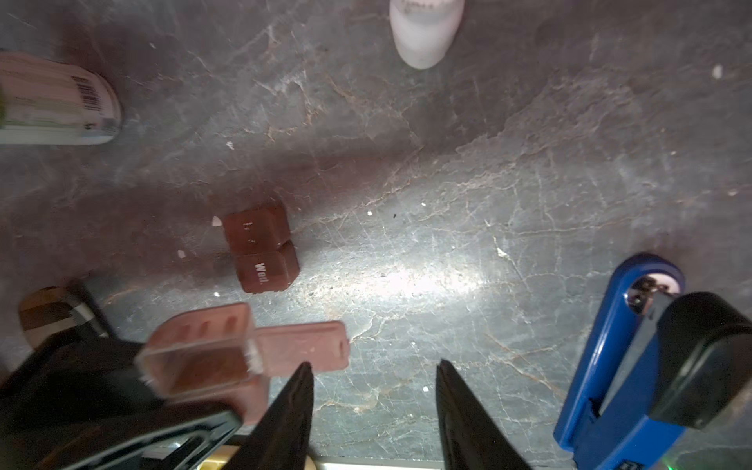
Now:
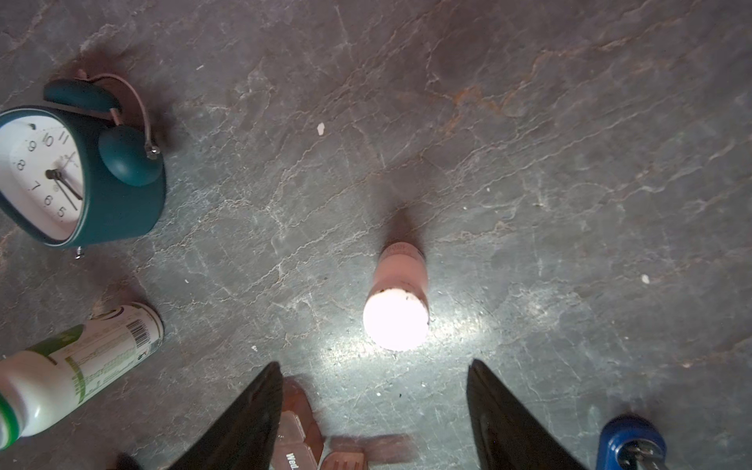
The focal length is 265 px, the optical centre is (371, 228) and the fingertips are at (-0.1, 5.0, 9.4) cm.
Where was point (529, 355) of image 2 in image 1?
[554, 170]
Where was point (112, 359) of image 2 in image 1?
[47, 97]
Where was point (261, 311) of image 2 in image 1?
[241, 94]
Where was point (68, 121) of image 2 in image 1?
out of view
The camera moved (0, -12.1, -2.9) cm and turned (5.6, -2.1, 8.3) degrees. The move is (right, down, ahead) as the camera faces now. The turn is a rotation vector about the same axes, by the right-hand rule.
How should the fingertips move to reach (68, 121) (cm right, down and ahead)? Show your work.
In image 1: out of view, so can't triangulate
Estimated depth ≈ 15.8 cm
Right of the camera ≈ -18.2 cm
Down from the camera ≈ -6.0 cm
Offset = (right, down, depth) - fingertips = (-18.2, -6.0, 15.8) - (-0.1, 5.0, 9.4) = (-18.1, -11.0, 6.4) cm
Between the fingers? no
